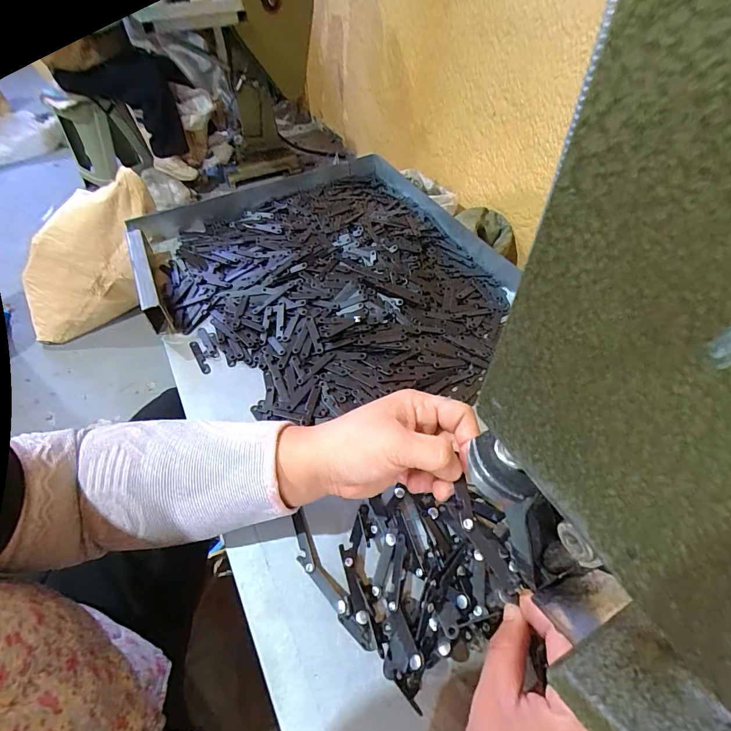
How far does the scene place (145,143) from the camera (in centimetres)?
216.2

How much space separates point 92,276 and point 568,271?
177.6 centimetres

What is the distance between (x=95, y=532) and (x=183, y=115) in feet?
8.018

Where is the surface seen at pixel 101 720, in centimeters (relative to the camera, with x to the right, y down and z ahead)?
(-15.2, 20.5, 23.2)

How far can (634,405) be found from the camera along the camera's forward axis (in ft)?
0.216

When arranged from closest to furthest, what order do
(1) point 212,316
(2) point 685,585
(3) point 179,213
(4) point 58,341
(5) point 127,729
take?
(2) point 685,585, (5) point 127,729, (1) point 212,316, (3) point 179,213, (4) point 58,341

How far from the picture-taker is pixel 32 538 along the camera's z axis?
27.4 centimetres

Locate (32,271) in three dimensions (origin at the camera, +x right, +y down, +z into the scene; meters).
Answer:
(-1.187, -0.337, 1.434)

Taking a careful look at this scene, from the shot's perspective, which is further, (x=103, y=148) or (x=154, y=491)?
(x=103, y=148)

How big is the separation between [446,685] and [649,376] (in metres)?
0.284

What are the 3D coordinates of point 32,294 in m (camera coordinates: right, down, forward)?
(-1.183, -0.253, 1.430)

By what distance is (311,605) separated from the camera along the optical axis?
11.39 inches

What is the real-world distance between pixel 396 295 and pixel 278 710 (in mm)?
388

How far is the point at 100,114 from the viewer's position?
80.58 inches

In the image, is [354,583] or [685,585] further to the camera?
[354,583]

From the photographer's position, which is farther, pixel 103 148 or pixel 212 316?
pixel 103 148

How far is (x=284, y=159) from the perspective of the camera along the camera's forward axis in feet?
7.246

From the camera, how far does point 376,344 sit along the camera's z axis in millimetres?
432

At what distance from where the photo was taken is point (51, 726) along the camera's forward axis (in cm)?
20.5

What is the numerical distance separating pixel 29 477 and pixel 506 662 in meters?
0.320

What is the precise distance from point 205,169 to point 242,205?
1.969 m

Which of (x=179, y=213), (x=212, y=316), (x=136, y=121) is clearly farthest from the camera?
(x=136, y=121)

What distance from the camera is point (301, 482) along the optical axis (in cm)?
27.4
